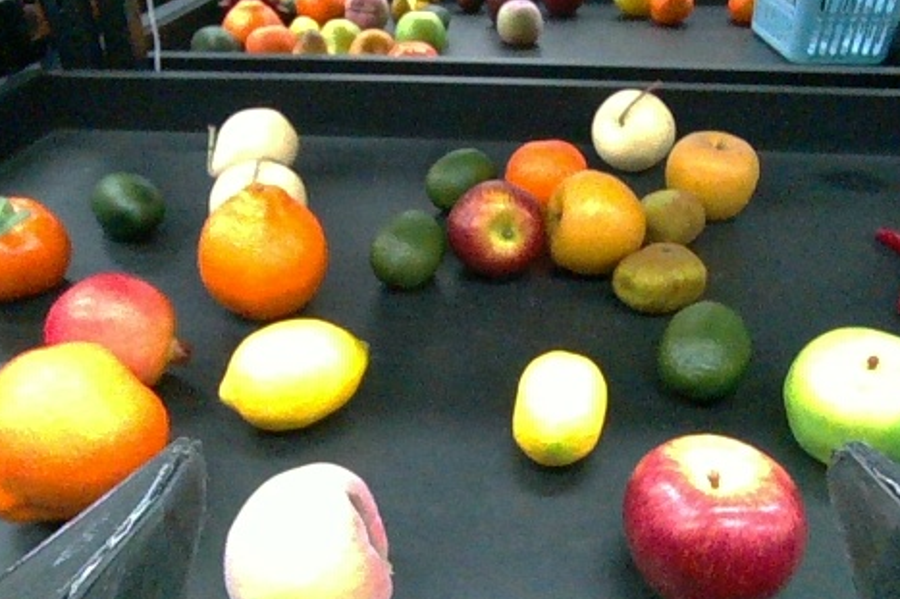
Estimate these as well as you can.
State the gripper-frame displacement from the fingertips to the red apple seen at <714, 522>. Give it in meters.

right 0.109 m, down 0.186 m, forward 0.168 m

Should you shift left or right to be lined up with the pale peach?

left

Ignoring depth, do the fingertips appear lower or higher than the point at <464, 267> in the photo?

lower

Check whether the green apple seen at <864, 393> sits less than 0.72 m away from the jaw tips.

yes

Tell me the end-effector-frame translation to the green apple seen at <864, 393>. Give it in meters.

right 0.225 m, down 0.192 m, forward 0.270 m

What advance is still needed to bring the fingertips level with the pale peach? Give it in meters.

0.160 m

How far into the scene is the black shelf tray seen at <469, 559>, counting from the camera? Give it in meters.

0.408 m

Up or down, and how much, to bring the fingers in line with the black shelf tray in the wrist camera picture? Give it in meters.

down 0.255 m

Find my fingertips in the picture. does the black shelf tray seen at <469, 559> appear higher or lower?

lower

